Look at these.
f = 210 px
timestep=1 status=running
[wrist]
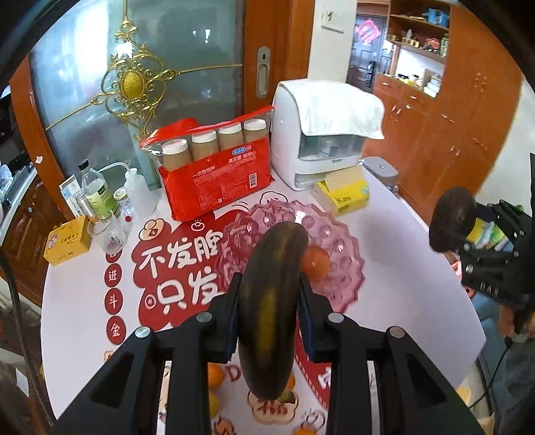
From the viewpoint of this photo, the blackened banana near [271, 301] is 8.9 centimetres away.
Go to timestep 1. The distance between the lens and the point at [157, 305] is 33.9 centimetres.
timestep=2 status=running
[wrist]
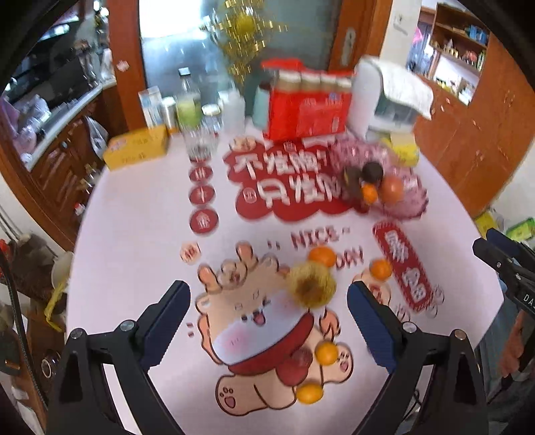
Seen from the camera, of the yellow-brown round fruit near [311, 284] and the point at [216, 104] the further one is the point at [216, 104].
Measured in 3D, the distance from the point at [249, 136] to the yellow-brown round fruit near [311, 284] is 44.1 centimetres.
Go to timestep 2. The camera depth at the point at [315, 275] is 25.9 centimetres.
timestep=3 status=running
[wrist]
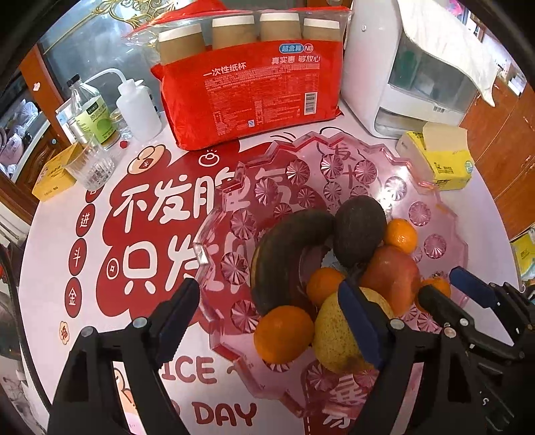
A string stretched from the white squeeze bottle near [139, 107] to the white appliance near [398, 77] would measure 40.8 centimetres.
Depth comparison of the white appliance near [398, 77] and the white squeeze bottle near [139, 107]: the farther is the white squeeze bottle.
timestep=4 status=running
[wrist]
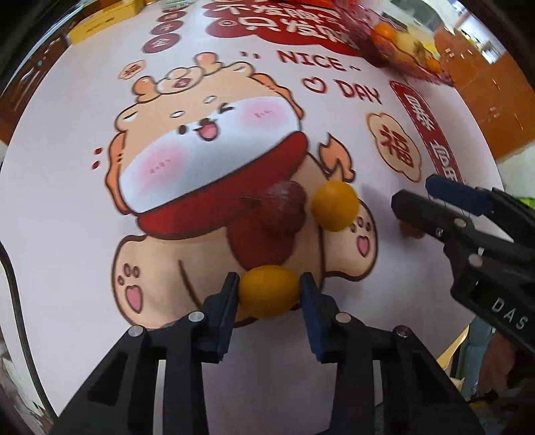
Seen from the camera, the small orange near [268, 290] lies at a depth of 10.1 centimetres.
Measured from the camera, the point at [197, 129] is 14.2 centimetres away.
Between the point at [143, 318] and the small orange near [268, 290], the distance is 8.9 centimetres.
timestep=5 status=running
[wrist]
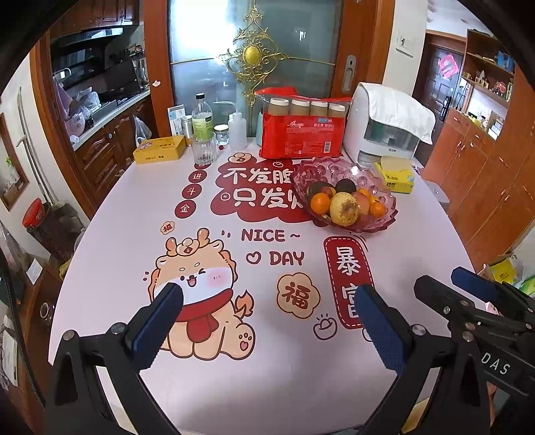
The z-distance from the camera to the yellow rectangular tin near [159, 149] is 58.1 centimetres.
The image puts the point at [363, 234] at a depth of 44.4 centimetres.
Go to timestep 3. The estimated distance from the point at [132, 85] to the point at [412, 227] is 44.5 centimetres.
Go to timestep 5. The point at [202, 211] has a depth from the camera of 46.8 centimetres.
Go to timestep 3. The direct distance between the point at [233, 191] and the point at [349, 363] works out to 16.4 centimetres.
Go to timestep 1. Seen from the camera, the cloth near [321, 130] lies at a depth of 39.1 centimetres.
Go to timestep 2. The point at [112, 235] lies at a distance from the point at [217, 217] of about 22.0 centimetres.
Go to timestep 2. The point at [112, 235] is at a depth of 32.3 centimetres.
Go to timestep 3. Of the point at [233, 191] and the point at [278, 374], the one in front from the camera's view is the point at [278, 374].
